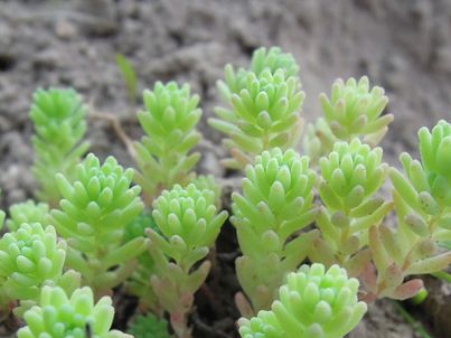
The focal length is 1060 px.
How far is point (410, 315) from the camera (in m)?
0.296
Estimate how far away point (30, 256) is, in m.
0.246
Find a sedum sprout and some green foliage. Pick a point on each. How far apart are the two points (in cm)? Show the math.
Sedum sprout: at (185, 251), depth ≈ 26.3 cm
Green foliage: at (272, 222), depth ≈ 25.8 cm
Difference in the image plane ≈ 2.2 cm
Depth difference = 26.3 - 25.8 = 0.5 cm
Distance = sqrt(difference in the image plane^2 + depth difference^2) = sqrt(2.2^2 + 0.5^2) = 2.3 cm
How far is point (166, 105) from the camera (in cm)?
28.4
